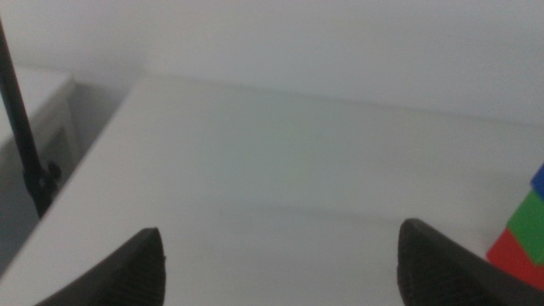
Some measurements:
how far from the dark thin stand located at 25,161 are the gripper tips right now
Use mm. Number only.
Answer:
436
